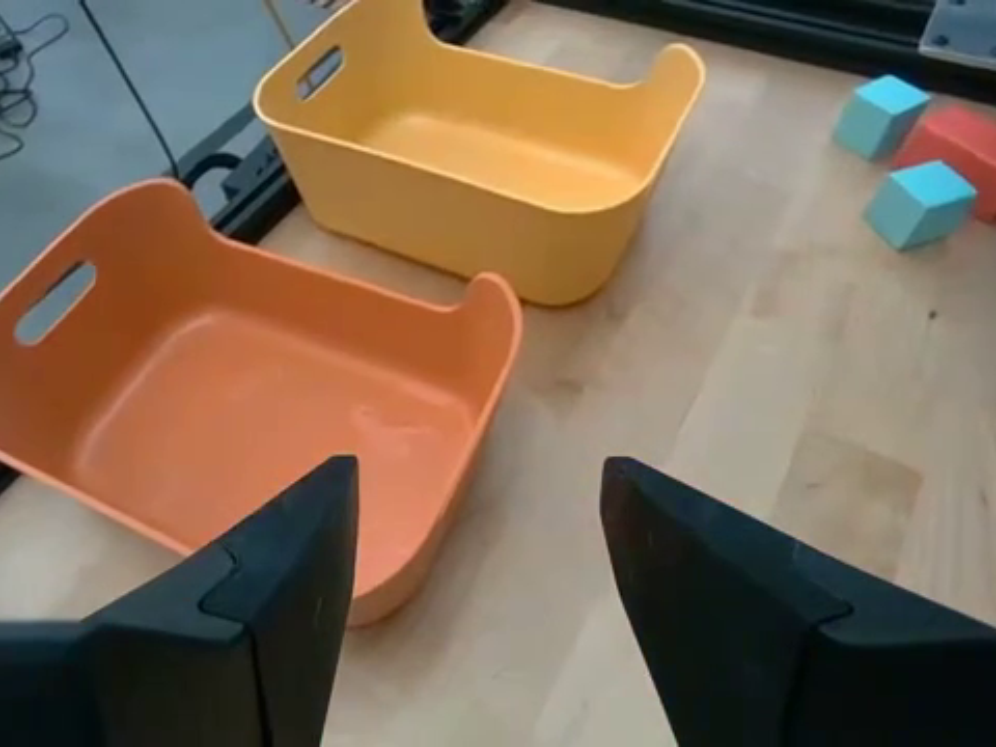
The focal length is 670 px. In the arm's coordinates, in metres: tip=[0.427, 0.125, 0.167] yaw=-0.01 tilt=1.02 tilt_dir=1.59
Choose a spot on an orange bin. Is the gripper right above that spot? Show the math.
Orange bin: pixel (229, 366)
Spot straight below the gripper: (470, 721)
Gap right in the picture ≈ -0.114 m
Gap up in the picture ≈ 0.162 m
Picture right, in the arm's axes = (cos(yaw), sin(yaw)) = (cos(-0.01), sin(-0.01)) = (1.000, -0.010)
Picture up, in the arm's axes = (-sin(yaw), cos(yaw)) = (0.010, 1.000)
Move = gap right · picture right + gap up · picture up = -0.114 · (1.000, -0.010) + 0.162 · (0.010, 1.000) = (-0.112, 0.163) m
Goal = tip + move = (0.427, 0.125) + (-0.112, 0.163) = (0.315, 0.288) m
Length of the move = √((-0.112)² + 0.163²) = 0.198 m
Lined up (within 0.02 m)? 0.198 ≥ 0.02, so no
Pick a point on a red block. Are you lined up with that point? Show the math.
Red block: pixel (957, 137)
Spot straight below the gripper: (470, 721)
Gap right in the picture ≈ 0.270 m
Gap up in the picture ≈ 0.267 m
Picture right, in the arm's axes = (cos(yaw), sin(yaw)) = (cos(-0.01), sin(-0.01)) = (1.000, -0.010)
Picture up, in the arm's axes = (-sin(yaw), cos(yaw)) = (0.010, 1.000)
Move = gap right · picture right + gap up · picture up = 0.270 · (1.000, -0.010) + 0.267 · (0.010, 1.000) = (0.273, 0.264) m
Goal = tip + move = (0.427, 0.125) + (0.273, 0.264) = (0.700, 0.389) m
Length of the move = √(0.273² + 0.264²) = 0.380 m
Lined up (within 0.02 m)? 0.380 ≥ 0.02, so no
